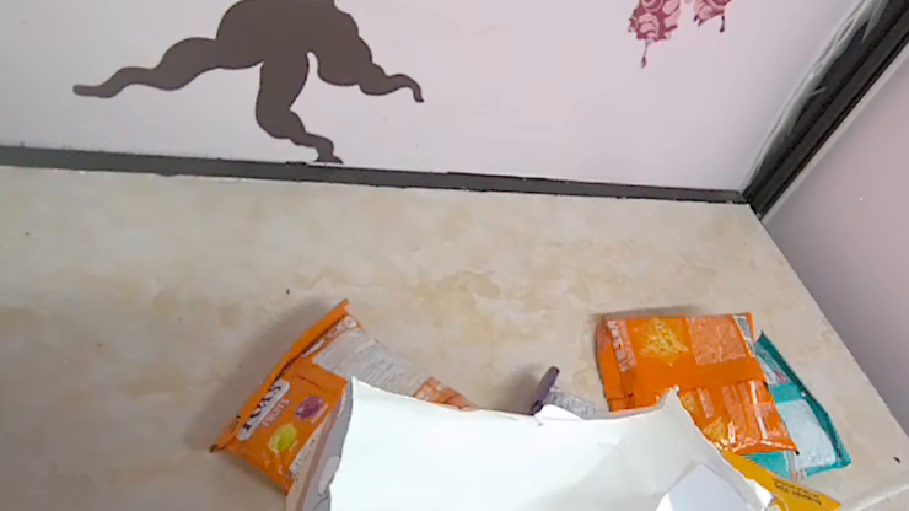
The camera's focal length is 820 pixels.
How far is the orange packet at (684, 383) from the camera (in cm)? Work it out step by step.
True size ≈ 13.2 cm
Opposite edges: (603, 386), (764, 382)
Size in the image = sqrt((764 - 603)^2 + (386 - 382)^2) = 161 px
Depth = focal length * true size / size in the image = 820 * 13.2 / 161 = 67.2 cm
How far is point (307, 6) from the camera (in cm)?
58.6
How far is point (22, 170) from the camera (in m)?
0.514
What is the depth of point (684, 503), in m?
0.269
